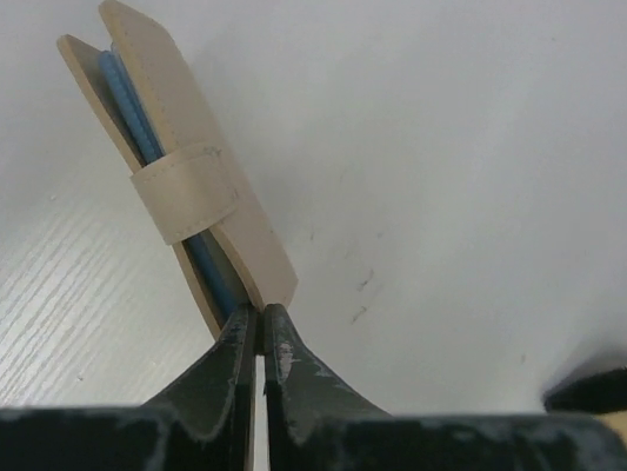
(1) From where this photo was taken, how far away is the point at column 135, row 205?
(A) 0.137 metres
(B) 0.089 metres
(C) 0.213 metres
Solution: C
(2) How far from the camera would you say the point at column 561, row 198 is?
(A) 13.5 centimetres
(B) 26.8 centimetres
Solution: B
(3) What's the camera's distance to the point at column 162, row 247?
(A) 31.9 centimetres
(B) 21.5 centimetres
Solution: B
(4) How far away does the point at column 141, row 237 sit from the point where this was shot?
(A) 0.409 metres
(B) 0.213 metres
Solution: B
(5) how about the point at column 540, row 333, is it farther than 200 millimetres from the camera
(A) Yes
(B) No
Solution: A
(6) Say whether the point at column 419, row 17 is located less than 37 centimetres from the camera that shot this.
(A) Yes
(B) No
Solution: A
